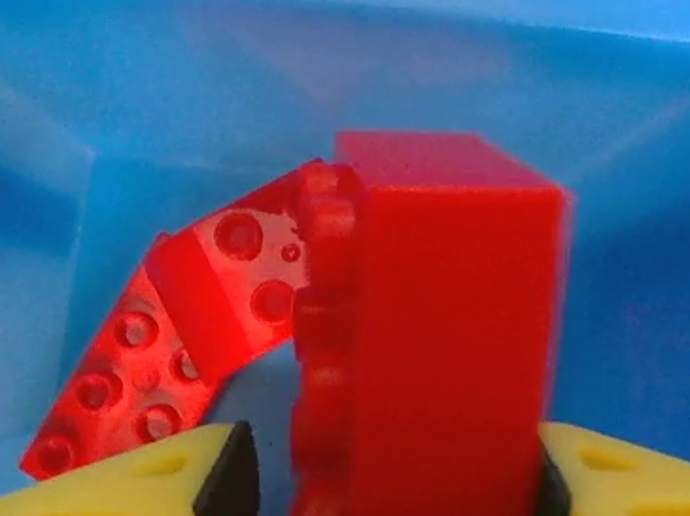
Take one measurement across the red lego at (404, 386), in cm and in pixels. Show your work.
Actual size ≈ 2.6 cm
Edges: (302, 384), (544, 390)
Size in the image = √((544 - 302)² + (390 - 384)²) = 242 px
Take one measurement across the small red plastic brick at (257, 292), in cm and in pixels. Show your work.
Actual size ≈ 3.2 cm
Edges: (215, 214), (282, 339)
Size in the image = √((282 - 215)² + (339 - 214)²) = 142 px
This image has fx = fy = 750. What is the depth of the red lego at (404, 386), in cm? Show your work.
Distance from the camera = focal length · actual size / size in the image = 750 · 2.6 / 242 = 8.1 cm
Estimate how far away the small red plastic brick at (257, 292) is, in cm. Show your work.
Distance from the camera = focal length · actual size / size in the image = 750 · 3.2 / 142 = 16.9 cm
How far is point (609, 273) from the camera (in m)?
0.15
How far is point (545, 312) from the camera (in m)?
0.08
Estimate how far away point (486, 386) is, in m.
0.08
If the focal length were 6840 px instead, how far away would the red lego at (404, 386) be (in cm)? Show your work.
Distance from the camera = focal length · actual size / size in the image = 6840 · 2.6 / 242 = 73.5 cm
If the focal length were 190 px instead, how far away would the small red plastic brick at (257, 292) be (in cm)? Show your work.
Distance from the camera = focal length · actual size / size in the image = 190 · 3.2 / 142 = 4.3 cm
